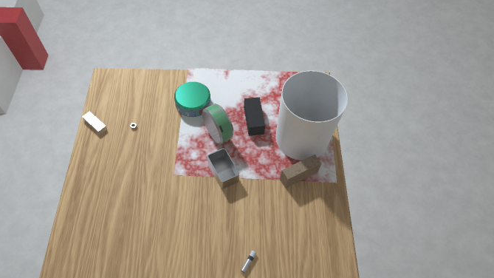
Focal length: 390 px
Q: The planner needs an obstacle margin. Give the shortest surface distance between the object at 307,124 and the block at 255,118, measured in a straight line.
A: 26 mm
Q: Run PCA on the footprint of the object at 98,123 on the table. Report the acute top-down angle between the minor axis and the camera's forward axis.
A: 41°
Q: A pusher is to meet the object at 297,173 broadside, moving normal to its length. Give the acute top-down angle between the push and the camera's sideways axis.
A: 57°
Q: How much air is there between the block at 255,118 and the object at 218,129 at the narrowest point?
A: 40 mm
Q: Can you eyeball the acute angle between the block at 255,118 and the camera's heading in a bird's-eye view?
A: 12°
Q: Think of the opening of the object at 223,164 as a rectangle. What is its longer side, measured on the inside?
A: 69 mm
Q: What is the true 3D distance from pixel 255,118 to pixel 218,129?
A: 105 mm
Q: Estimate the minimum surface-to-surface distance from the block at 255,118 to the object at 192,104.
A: 80 mm
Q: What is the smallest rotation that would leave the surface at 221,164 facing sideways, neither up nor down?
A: 90°
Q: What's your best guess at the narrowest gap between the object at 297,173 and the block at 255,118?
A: 115 mm
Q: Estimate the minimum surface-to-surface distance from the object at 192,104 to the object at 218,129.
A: 23 mm
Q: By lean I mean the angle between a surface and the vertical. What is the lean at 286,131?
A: 2°
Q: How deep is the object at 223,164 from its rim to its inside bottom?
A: 31 mm
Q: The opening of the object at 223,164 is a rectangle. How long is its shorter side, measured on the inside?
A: 40 mm
